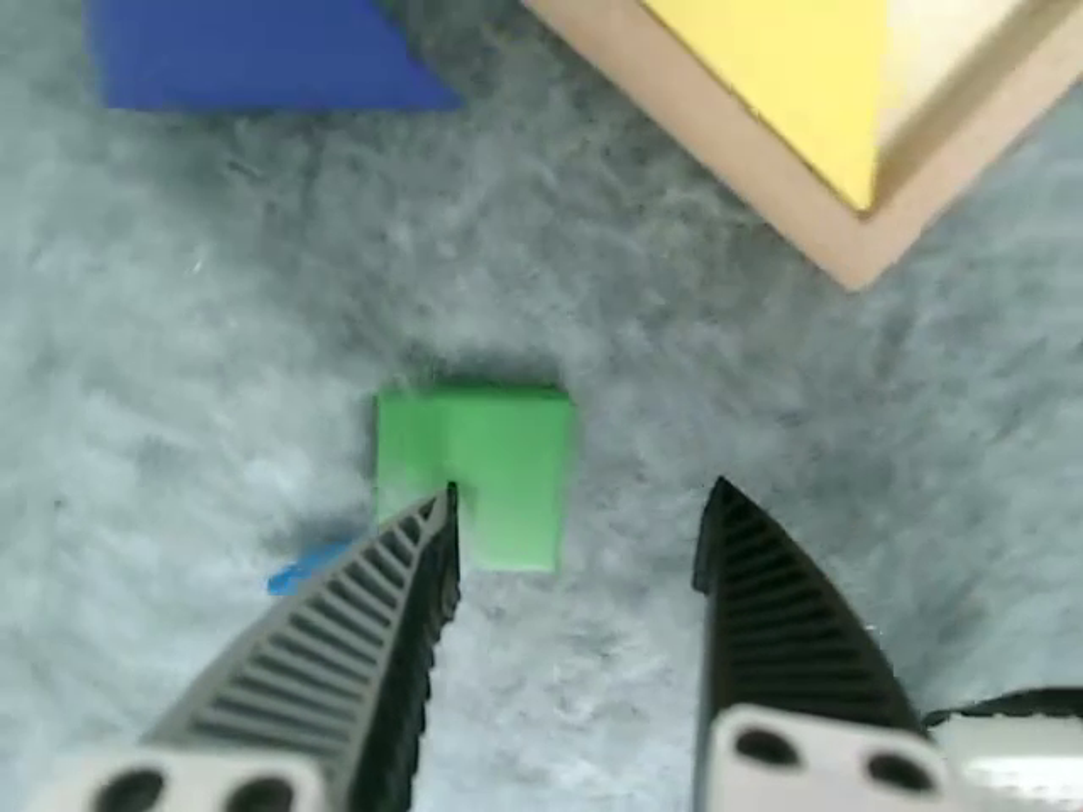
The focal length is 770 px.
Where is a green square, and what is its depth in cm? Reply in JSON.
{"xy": [476, 476], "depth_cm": 15.0}
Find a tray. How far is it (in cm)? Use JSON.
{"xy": [846, 237], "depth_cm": 13.4}
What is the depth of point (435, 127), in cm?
12.0
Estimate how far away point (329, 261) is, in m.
0.13
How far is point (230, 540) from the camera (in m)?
0.17
